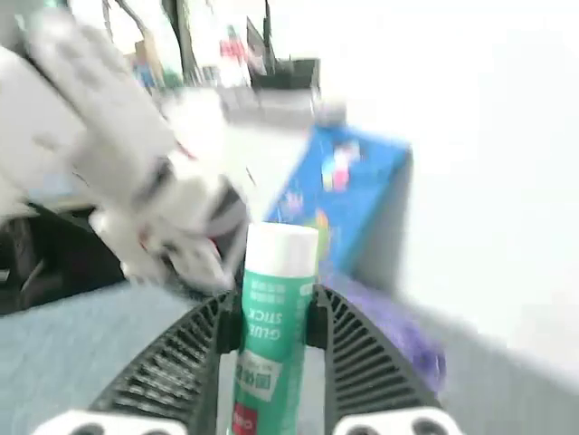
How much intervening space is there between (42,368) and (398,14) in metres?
0.630

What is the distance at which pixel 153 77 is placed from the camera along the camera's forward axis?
1485 mm

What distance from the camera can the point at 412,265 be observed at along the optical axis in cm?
60.2

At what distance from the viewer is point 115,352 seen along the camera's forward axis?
0.488 m

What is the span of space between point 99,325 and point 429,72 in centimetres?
55.1

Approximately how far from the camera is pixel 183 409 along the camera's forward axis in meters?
0.079

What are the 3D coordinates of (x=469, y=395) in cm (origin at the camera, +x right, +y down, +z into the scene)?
(17.8, 18.6, 42.9)

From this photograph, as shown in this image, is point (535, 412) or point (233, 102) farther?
point (233, 102)

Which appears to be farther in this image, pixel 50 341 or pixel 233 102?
pixel 233 102

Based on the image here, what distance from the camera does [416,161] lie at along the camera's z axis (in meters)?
0.578

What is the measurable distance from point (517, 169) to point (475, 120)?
7.9cm

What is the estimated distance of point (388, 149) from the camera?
59.4 cm

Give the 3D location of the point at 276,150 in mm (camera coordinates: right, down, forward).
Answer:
(-48, -141, 861)

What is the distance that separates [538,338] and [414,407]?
48.0 cm

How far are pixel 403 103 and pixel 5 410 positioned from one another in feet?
1.942

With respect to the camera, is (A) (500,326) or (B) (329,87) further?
(B) (329,87)

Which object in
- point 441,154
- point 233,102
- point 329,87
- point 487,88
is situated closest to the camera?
point 487,88

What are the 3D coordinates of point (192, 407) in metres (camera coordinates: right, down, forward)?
(-0.021, 0.037, 0.080)

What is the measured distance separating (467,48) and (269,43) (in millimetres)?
616

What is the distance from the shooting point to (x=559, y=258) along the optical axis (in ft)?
1.469

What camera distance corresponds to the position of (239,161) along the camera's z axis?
0.994 m

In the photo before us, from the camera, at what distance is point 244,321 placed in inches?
4.71

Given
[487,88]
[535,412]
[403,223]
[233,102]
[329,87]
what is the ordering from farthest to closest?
1. [233,102]
2. [329,87]
3. [403,223]
4. [487,88]
5. [535,412]
